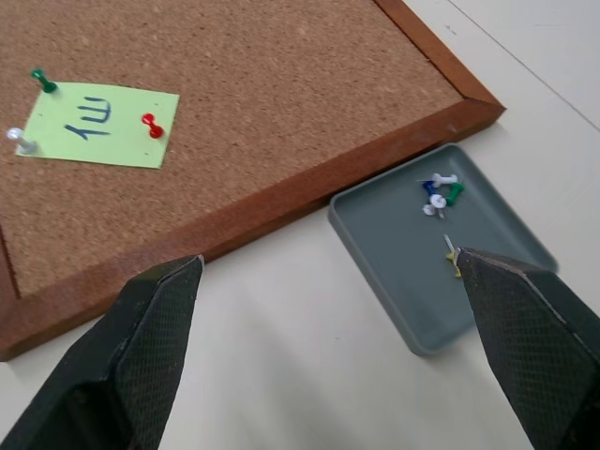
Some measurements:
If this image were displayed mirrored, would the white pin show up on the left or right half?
right
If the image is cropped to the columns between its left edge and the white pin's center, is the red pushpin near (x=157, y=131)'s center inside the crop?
no
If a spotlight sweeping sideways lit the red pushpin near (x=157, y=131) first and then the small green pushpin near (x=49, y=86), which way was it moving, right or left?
left
